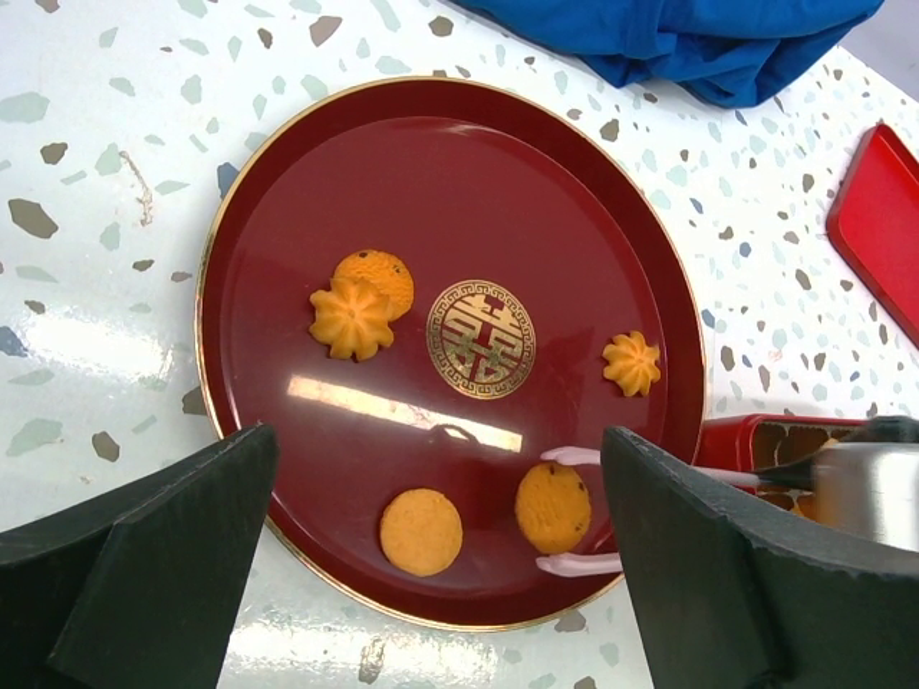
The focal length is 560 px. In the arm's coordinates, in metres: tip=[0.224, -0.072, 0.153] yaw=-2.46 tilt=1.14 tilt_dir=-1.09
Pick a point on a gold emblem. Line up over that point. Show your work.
Gold emblem: at (481, 338)
Where the gripper would land: (331, 465)
Offset right in the picture ≈ 0.082 m
Offset up in the picture ≈ 0.074 m
Picture right, in the arm's axes = (cos(yaw), sin(yaw)) = (cos(-2.46), sin(-2.46)) = (-0.777, -0.630)
Picture up, in the arm's axes = (-sin(yaw), cos(yaw)) = (0.630, -0.777)
Move = offset right · picture right + offset up · picture up = 0.082 · (-0.777, -0.630) + 0.074 · (0.630, -0.777) = (-0.017, -0.109) m
Target = tip + move = (0.224, -0.072) + (-0.017, -0.109) = (0.207, -0.181) m
Length of the move = √((-0.017)² + (-0.109)²) = 0.110 m
Lined up before the move (within 0.02 m)? 0.110 ≥ 0.02, so no
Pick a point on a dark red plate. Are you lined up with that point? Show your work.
Dark red plate: at (431, 158)
Where the gripper would land: (331, 465)
Offset right in the picture ≈ 0.048 m
Offset up in the picture ≈ 0.181 m
Picture right, in the arm's axes = (cos(yaw), sin(yaw)) = (cos(-2.46), sin(-2.46)) = (-0.777, -0.630)
Picture up, in the arm's axes = (-sin(yaw), cos(yaw)) = (0.630, -0.777)
Move = offset right · picture right + offset up · picture up = 0.048 · (-0.777, -0.630) + 0.181 · (0.630, -0.777) = (0.077, -0.171) m
Target = tip + move = (0.224, -0.072) + (0.077, -0.171) = (0.301, -0.243) m
Length of the move = √(0.077² + (-0.171)²) = 0.188 m
Lined up (within 0.02 m)? 0.188 ≥ 0.02, so no
